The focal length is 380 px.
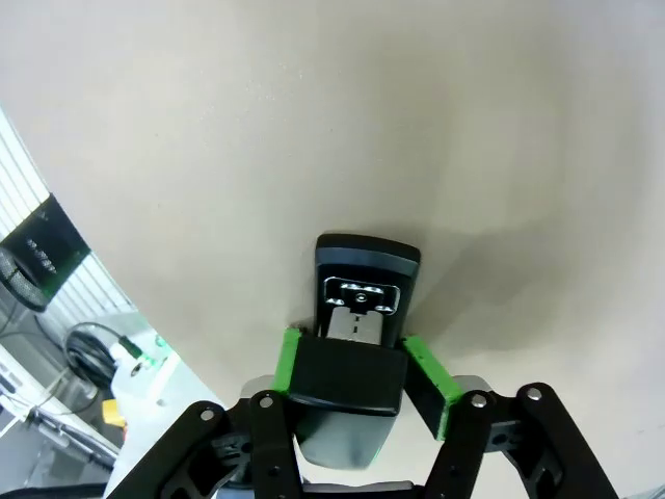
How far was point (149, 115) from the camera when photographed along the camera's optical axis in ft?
0.33

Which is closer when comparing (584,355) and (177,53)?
(177,53)

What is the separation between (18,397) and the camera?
0.50 meters

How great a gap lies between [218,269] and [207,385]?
3.71 inches

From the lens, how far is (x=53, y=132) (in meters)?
0.11

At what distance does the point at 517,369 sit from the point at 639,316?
0.06m

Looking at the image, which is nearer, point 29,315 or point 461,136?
point 461,136

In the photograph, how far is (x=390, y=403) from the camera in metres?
0.09

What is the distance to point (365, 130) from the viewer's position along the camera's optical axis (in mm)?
94

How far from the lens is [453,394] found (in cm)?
10.2

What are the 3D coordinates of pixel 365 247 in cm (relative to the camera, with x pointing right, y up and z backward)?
(1.0, 0.3, -11.2)

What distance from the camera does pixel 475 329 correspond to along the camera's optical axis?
5.21 inches

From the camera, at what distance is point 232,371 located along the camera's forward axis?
7.15 inches

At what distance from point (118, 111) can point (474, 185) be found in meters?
0.11

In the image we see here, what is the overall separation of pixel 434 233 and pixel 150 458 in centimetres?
10.1

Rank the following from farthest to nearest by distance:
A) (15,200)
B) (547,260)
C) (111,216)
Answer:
(15,200) → (111,216) → (547,260)

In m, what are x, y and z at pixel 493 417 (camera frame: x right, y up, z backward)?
(0.044, -0.044, -0.090)

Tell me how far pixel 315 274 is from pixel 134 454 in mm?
318

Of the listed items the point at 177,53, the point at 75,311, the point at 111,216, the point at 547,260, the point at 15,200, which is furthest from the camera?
the point at 75,311

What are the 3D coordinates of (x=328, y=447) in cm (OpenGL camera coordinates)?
(-0.1, -6.4, -11.7)

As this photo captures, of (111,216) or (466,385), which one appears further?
(111,216)

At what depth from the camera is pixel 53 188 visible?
12.6cm

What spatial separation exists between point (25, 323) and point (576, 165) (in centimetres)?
70.9
